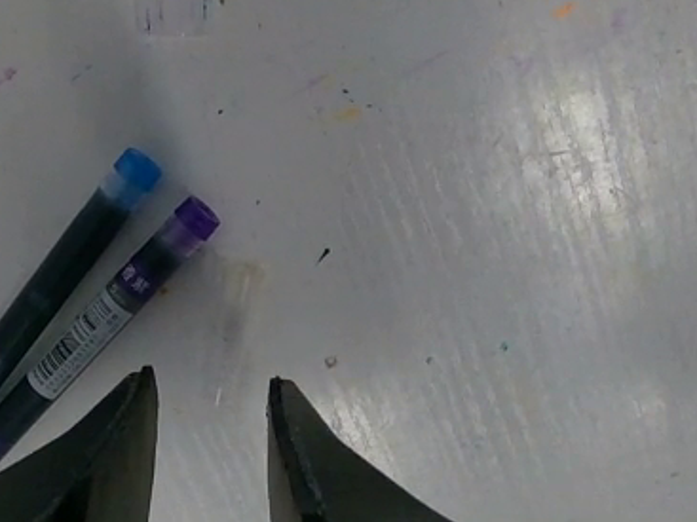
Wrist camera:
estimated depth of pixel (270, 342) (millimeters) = 174
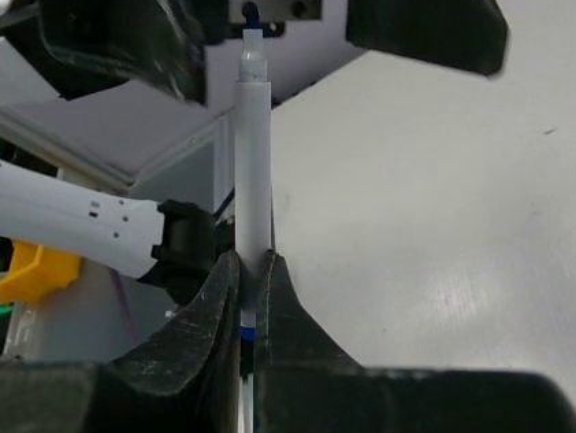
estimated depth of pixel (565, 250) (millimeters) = 433
